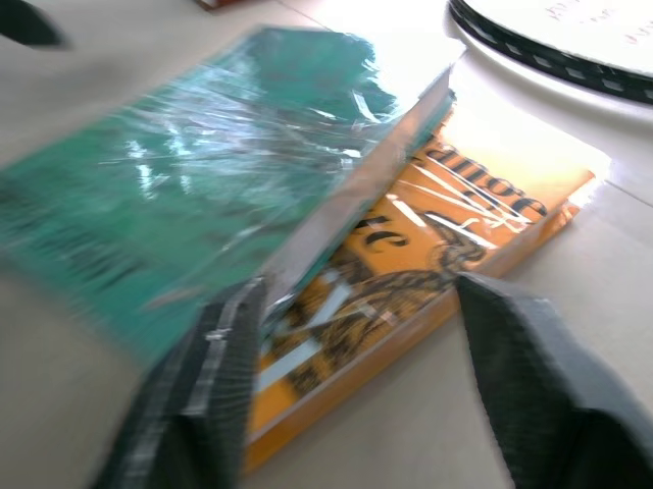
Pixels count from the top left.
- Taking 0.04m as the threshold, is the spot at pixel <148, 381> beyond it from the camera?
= Yes.
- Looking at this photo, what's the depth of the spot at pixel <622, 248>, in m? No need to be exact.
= 0.18
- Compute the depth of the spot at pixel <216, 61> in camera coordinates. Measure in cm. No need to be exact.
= 24
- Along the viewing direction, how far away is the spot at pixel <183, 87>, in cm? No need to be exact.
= 23
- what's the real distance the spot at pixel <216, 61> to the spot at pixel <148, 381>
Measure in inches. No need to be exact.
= 9
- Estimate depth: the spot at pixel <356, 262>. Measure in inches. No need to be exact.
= 6
